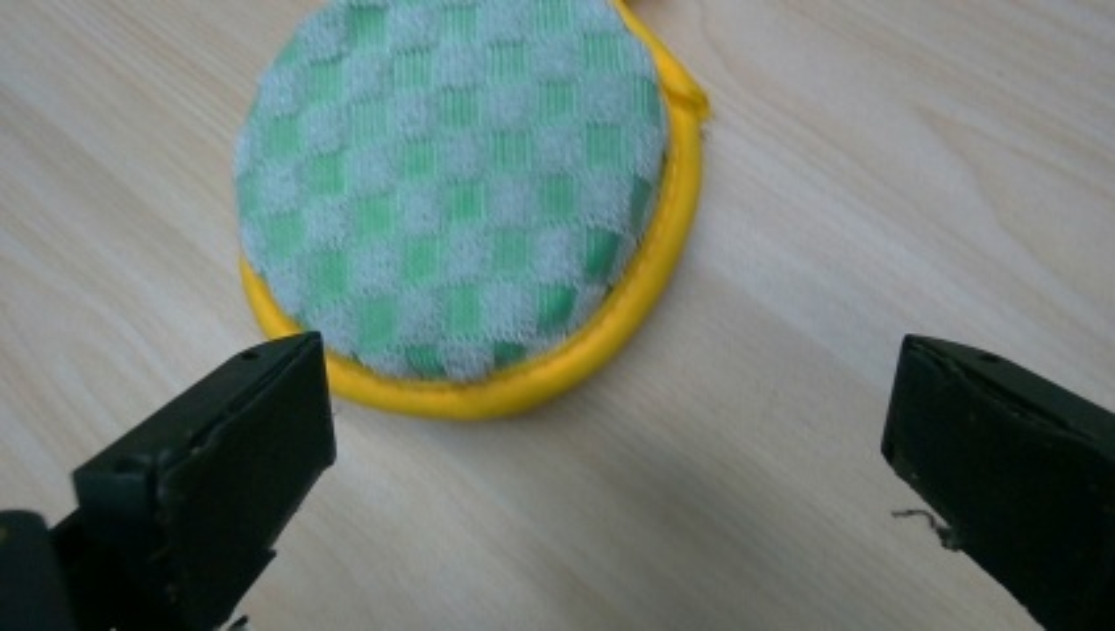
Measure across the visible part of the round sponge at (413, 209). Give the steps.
True size ≈ 10.9 cm
Edges: (237, 209), (695, 209)
Size in the image = 695 - 237 = 458 px
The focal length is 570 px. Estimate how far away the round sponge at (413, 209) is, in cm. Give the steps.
Depth = focal length * true size / size in the image = 570 * 10.9 / 458 = 13.6 cm
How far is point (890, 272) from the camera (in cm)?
14.5
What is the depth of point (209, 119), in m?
0.175
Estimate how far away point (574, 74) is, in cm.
13.2
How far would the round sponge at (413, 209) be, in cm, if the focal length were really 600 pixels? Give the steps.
Depth = focal length * true size / size in the image = 600 * 10.9 / 458 = 14.3 cm
